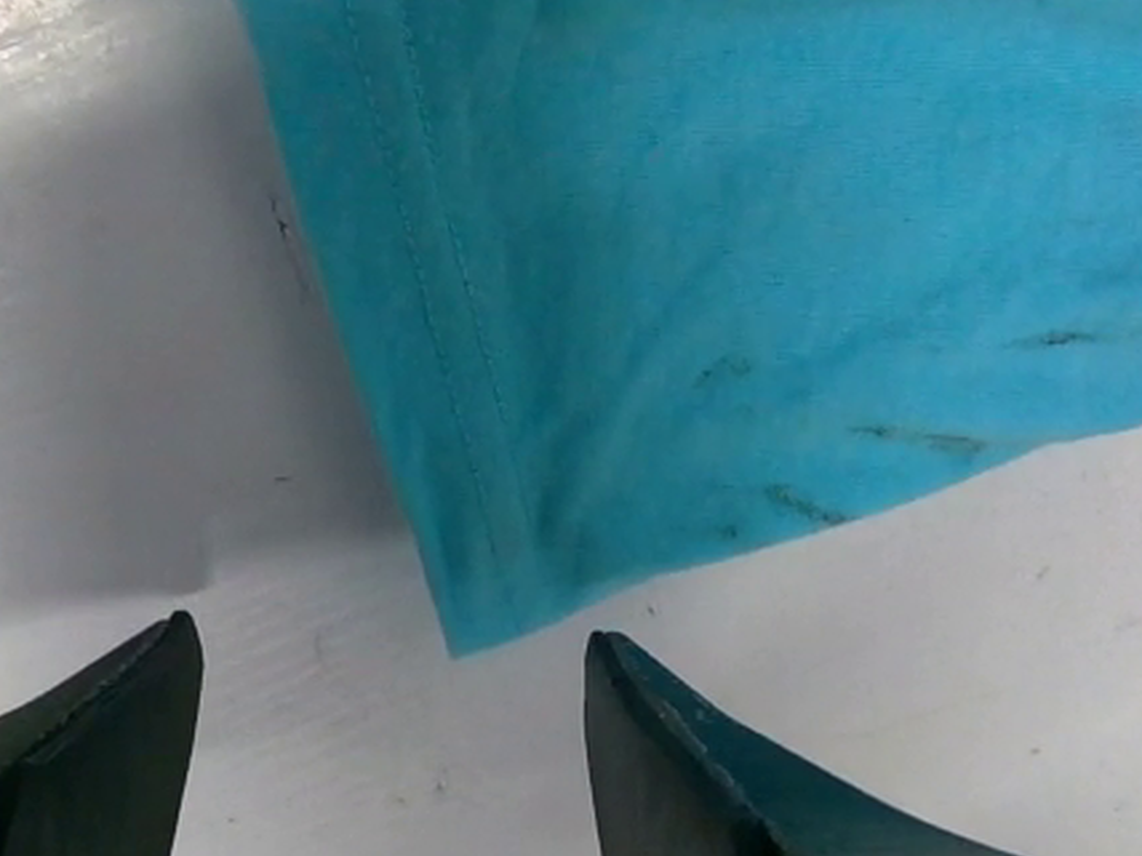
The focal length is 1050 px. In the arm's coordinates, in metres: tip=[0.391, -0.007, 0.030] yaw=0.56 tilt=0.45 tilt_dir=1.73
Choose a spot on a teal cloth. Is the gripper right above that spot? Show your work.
Teal cloth: pixel (740, 212)
Spot straight below the gripper: (371, 582)
Offset right in the picture ≈ 0.053 m
Offset up in the picture ≈ 0.058 m
Picture right, in the arm's axes = (cos(yaw), sin(yaw)) = (cos(0.56), sin(0.56)) = (0.847, 0.531)
Picture up, in the arm's axes = (-sin(yaw), cos(yaw)) = (-0.531, 0.847)
Move = offset right × picture right + offset up × picture up = 0.053 × (0.847, 0.531) + 0.058 × (-0.531, 0.847) = (0.014, 0.077) m
Goal = tip + move = (0.391, -0.007) + (0.014, 0.077) = (0.405, 0.070) m
Distance to move = √(0.014² + 0.077²) = 0.078 m
Lined up (within 0.02 m)? 0.078 ≥ 0.02, so no
